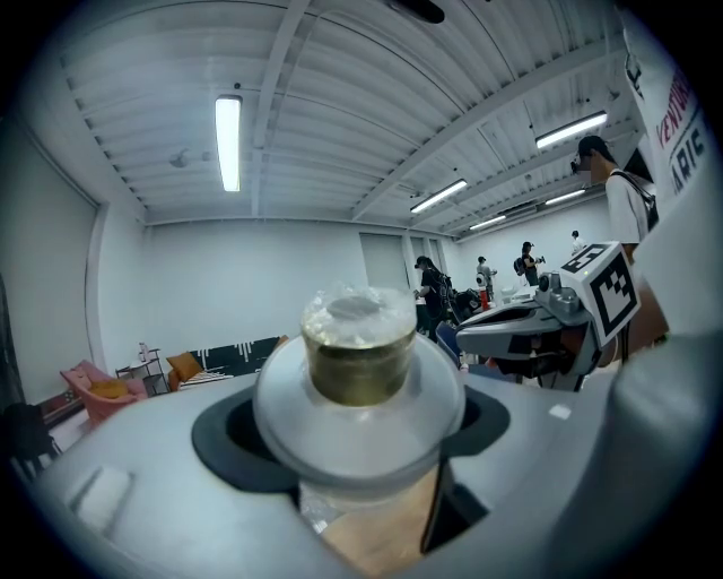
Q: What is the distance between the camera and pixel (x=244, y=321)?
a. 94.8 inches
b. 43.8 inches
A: a
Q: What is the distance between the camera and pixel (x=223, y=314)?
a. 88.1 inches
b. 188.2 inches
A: a
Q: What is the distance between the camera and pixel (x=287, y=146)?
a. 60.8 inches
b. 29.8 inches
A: a
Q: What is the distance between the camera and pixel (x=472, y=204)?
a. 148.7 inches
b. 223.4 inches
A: a
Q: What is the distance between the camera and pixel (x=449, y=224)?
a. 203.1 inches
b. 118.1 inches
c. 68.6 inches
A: a
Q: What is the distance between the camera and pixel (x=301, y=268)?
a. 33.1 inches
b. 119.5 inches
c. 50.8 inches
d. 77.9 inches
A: b
